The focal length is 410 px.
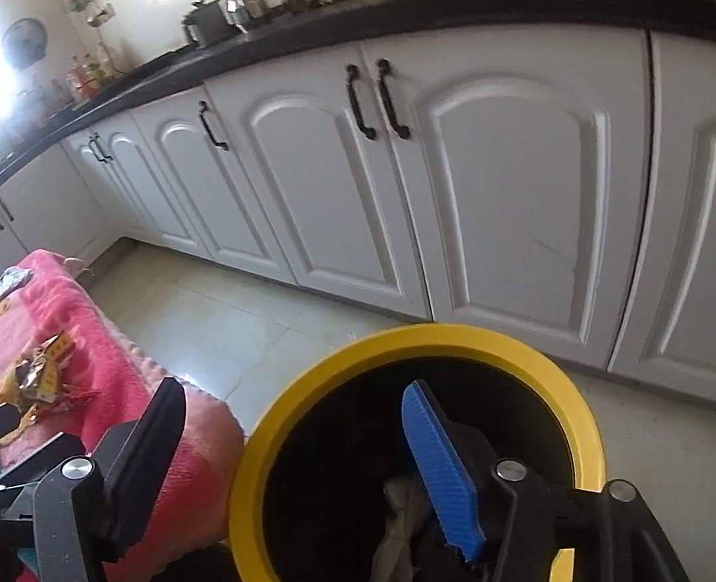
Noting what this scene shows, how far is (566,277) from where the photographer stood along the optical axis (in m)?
0.609

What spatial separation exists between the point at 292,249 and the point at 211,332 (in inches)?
17.45

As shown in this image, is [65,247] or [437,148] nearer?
[437,148]

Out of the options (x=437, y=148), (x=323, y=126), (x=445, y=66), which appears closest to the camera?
(x=445, y=66)

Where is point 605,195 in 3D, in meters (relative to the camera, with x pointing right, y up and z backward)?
(0.340, 0.125, -0.474)

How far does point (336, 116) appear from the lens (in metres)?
0.637

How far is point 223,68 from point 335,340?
2.350ft

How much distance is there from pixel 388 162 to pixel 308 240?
352 millimetres

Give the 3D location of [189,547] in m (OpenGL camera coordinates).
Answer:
(-0.119, -0.196, -0.248)

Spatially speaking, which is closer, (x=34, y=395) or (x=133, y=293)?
(x=34, y=395)

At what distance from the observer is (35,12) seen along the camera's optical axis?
1.389 metres

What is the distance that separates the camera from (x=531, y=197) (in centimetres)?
55.2

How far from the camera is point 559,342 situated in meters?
0.714

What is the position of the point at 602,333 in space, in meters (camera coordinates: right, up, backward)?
(0.438, -0.074, -0.634)

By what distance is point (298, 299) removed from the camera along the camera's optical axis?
123.3cm

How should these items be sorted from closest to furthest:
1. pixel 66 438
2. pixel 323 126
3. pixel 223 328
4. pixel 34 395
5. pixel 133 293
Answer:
pixel 66 438
pixel 34 395
pixel 323 126
pixel 223 328
pixel 133 293

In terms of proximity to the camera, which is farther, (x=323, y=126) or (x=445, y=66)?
(x=323, y=126)

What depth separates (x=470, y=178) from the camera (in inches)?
23.24

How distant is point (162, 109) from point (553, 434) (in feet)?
3.385

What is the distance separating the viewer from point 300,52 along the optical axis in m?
0.570

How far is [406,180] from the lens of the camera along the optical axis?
26.07 inches

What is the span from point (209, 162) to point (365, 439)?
31.74 inches

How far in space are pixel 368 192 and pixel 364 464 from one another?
1.584 feet
